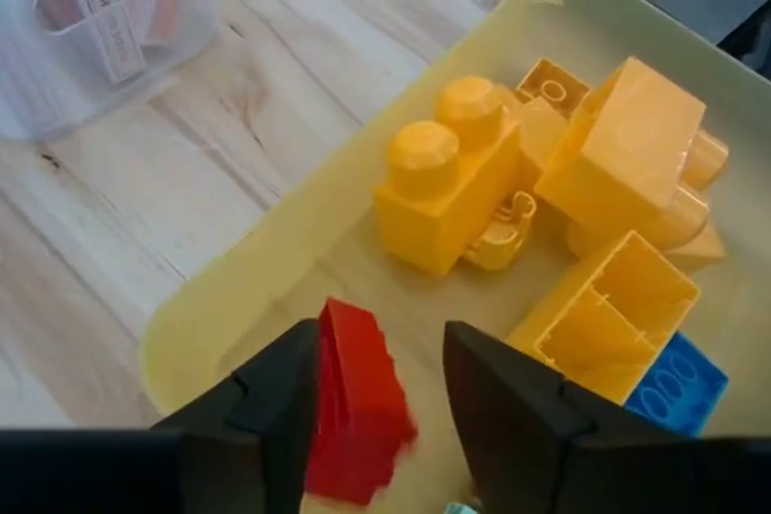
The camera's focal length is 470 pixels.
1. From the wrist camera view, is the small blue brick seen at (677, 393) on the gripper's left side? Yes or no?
no
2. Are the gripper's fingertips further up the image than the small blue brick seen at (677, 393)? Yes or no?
yes
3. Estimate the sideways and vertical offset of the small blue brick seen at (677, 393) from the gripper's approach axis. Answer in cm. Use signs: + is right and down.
(12.0, 5.5)
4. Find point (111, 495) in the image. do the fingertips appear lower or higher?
higher
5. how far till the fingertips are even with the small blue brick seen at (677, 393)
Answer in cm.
5.4
